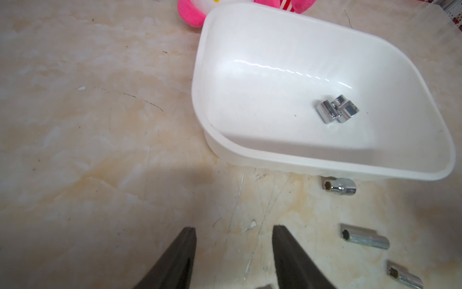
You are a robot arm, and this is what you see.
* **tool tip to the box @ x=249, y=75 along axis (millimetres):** 173
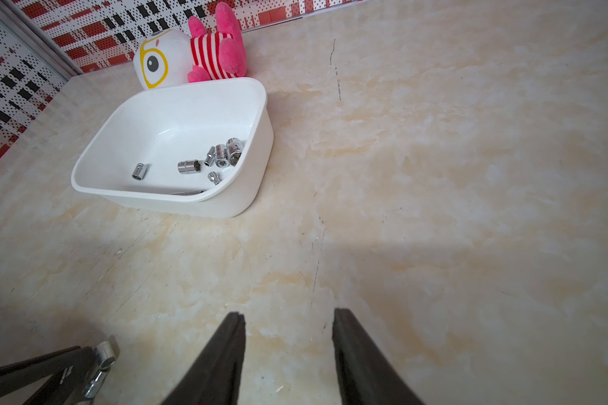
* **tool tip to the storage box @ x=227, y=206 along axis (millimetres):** 145
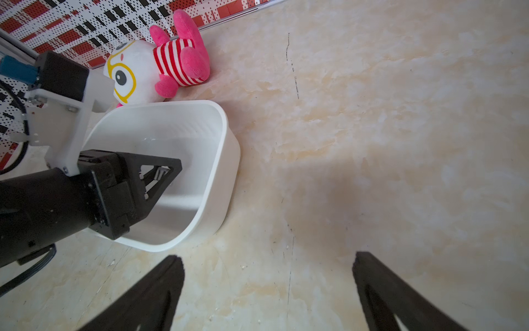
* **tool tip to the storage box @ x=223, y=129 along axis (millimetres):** 137
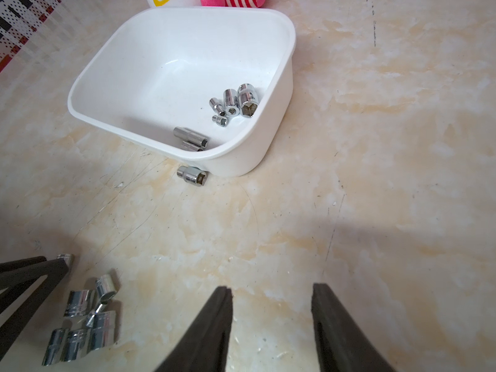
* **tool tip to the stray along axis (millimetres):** 138
